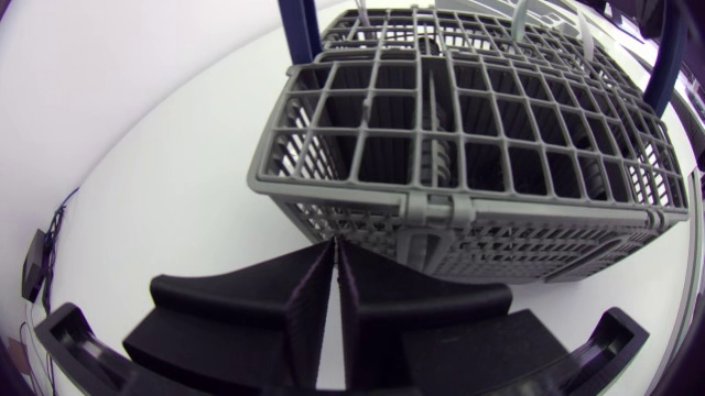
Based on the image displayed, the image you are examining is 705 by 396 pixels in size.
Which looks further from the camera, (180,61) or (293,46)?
(180,61)

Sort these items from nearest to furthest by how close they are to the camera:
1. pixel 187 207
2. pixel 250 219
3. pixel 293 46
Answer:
pixel 293 46 < pixel 250 219 < pixel 187 207

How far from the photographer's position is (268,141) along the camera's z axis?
9.8 centimetres

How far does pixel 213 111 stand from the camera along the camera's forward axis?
325mm

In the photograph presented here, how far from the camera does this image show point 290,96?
104mm

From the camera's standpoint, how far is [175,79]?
41.5 cm

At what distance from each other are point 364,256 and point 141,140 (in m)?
0.470

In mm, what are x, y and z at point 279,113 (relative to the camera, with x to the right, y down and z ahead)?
(-27, -28, 102)

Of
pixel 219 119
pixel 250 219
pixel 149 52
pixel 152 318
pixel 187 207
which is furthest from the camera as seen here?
pixel 149 52

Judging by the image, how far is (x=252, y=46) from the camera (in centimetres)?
43.6

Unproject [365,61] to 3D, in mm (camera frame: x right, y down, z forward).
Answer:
(11, -56, 108)

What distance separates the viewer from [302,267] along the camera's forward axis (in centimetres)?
7.2

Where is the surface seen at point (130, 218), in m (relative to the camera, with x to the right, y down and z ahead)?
(-0.287, 0.053, 0.245)

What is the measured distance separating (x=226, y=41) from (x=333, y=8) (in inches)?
10.11

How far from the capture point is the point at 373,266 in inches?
2.79

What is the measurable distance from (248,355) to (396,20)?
174mm

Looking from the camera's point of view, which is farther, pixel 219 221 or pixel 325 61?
pixel 219 221

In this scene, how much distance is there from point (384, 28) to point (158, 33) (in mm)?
474

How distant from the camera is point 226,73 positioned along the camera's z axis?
390mm

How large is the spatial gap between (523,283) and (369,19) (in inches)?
8.30

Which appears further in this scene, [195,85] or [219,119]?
[195,85]

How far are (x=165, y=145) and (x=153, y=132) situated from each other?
80 millimetres

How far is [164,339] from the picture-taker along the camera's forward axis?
3.0 cm
